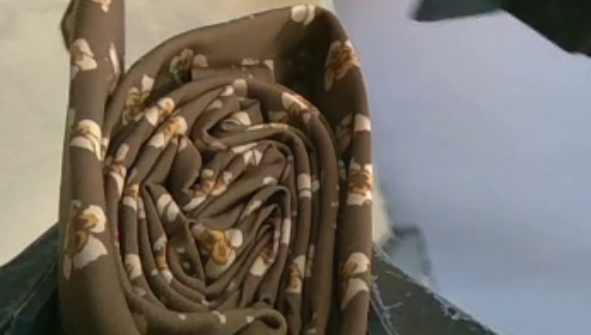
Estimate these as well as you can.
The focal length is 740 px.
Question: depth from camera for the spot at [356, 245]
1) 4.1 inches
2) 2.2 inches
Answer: 1

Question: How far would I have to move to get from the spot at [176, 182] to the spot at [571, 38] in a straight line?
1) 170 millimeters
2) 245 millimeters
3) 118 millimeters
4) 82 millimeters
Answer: 2

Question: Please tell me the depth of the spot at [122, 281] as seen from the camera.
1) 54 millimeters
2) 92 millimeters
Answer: 2

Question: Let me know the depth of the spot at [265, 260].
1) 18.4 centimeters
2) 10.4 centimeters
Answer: 2

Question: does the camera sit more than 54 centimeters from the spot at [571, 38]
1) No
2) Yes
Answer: 1

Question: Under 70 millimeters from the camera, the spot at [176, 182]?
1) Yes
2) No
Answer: 2

